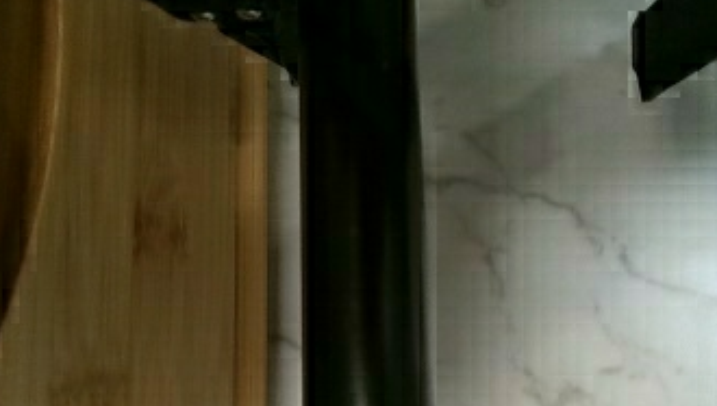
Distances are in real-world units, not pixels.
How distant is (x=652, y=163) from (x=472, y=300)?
6.2 centimetres

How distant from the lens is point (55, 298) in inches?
4.37

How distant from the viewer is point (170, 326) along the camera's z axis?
0.482 feet

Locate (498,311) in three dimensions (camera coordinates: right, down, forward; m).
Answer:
(0.039, 0.031, 0.190)

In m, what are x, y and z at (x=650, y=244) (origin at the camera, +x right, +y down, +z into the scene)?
(0.079, 0.011, 0.185)

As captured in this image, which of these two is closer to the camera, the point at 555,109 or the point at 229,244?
the point at 229,244

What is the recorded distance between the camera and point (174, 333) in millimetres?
149

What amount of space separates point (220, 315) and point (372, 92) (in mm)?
83

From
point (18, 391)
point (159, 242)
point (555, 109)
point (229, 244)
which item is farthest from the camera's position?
point (555, 109)

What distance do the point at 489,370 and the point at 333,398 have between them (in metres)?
0.09

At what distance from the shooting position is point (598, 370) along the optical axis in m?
0.18

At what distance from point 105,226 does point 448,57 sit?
0.403 ft

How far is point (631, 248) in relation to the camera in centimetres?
18.6

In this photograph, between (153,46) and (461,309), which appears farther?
(461,309)

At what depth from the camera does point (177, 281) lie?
0.496 feet

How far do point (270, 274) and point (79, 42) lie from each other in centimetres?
9.9

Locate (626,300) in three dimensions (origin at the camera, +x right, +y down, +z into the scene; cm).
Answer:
(7.2, 2.6, 18.3)

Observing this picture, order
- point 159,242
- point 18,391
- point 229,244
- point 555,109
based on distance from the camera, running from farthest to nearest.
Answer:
point 555,109 → point 229,244 → point 159,242 → point 18,391

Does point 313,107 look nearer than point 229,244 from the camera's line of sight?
Yes

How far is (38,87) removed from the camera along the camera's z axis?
4.36 inches

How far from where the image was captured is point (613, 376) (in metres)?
0.18

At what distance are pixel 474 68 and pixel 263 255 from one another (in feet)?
0.28

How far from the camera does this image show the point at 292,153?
213 millimetres
